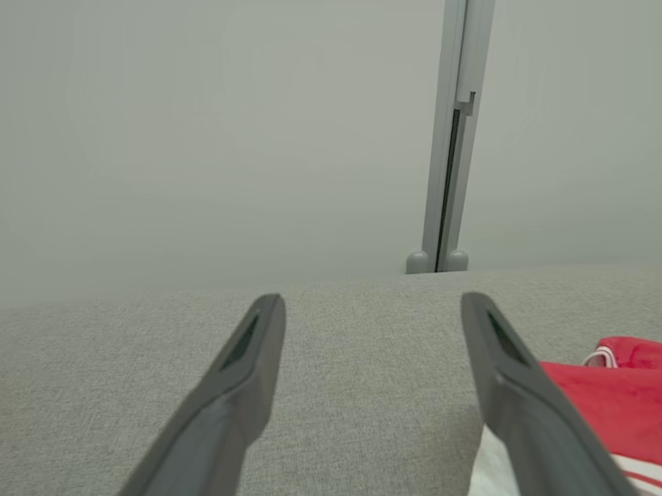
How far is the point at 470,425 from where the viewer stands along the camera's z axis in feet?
0.780

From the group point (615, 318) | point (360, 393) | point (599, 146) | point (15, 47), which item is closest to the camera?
point (360, 393)

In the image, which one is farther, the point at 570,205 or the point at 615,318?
the point at 570,205

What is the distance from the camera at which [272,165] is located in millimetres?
689

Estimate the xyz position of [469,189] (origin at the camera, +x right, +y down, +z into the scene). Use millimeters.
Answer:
(233, -98, 730)

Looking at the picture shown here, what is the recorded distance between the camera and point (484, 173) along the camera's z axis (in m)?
0.719

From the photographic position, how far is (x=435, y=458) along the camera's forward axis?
0.725 ft

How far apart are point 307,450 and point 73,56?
0.605 meters

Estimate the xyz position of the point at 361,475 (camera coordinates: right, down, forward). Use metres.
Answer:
(0.015, 0.115, 0.216)

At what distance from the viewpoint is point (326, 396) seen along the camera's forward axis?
26.8 cm

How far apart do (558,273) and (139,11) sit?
1.956 ft

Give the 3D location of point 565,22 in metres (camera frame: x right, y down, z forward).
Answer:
(0.345, -0.335, 0.630)

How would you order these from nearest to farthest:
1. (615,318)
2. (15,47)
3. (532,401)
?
(532,401), (615,318), (15,47)

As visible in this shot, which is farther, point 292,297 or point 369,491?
point 292,297

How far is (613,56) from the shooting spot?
0.651 metres

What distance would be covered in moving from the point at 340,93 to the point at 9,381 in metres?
0.520

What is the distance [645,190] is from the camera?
0.750 metres

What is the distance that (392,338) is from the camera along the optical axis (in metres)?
0.324

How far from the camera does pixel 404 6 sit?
614 mm

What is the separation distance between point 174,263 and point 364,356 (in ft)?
1.704

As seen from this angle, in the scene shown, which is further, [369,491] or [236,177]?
[236,177]

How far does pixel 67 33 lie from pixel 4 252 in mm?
337

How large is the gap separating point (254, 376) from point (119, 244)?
2.329ft
